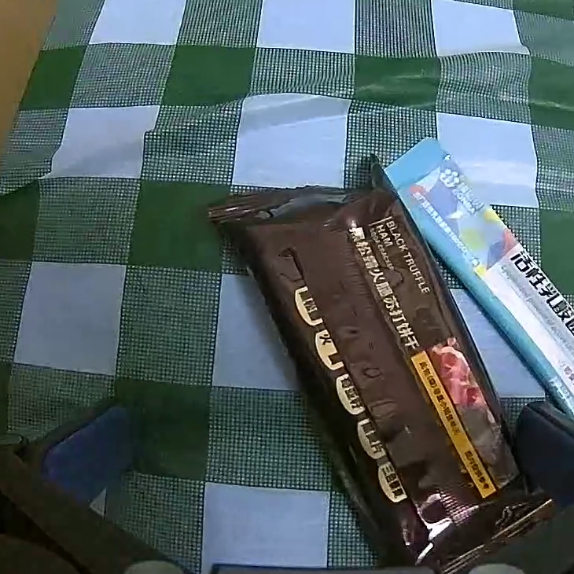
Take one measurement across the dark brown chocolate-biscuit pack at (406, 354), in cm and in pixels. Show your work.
Actual size ~ 4.5 cm
Edge pixels: (308, 403), (464, 326)
Apparent size = sqrt((464 - 308)**2 + (403 - 326)**2) = 174 px
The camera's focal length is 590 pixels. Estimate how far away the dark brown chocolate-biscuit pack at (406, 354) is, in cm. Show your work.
Distance from the camera = focal length * actual size / apparent size = 590 * 4.5 / 174 = 15.3 cm
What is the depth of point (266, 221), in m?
0.157
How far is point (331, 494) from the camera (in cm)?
14.7
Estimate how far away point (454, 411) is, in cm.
14.2
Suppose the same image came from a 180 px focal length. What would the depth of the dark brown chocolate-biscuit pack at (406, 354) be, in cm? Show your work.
Distance from the camera = focal length * actual size / apparent size = 180 * 4.5 / 174 = 4.7 cm
